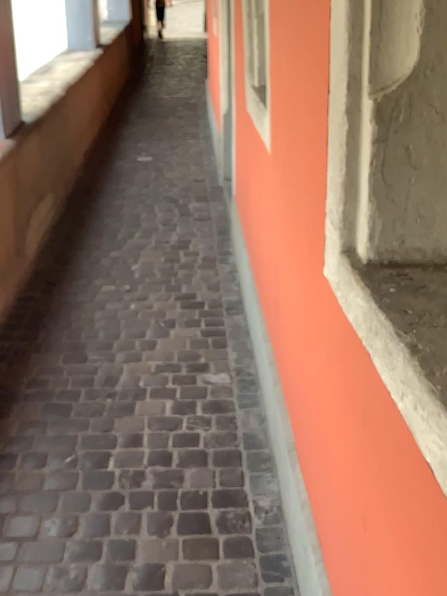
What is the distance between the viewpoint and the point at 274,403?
2.78 meters

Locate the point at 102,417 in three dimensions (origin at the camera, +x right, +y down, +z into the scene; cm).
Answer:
(-41, 41, 268)

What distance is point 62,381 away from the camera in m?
2.91

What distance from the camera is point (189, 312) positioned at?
3434 millimetres

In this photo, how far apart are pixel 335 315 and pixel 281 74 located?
553mm

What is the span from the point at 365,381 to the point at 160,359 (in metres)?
1.87

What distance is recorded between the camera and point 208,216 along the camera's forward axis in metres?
4.63

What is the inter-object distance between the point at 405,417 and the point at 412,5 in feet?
2.05

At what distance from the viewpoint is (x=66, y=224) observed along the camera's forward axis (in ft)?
14.9

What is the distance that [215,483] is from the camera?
236cm

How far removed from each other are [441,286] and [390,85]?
33cm

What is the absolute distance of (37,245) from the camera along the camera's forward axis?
4179 mm

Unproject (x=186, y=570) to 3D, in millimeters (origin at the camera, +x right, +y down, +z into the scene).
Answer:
(-95, 697, 2035)

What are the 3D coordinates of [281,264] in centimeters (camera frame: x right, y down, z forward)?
(14, -8, 195)

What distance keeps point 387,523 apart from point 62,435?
165cm

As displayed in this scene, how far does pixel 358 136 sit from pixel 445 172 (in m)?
0.15

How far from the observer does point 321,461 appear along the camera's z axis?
1.70 meters

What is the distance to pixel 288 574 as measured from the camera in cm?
197
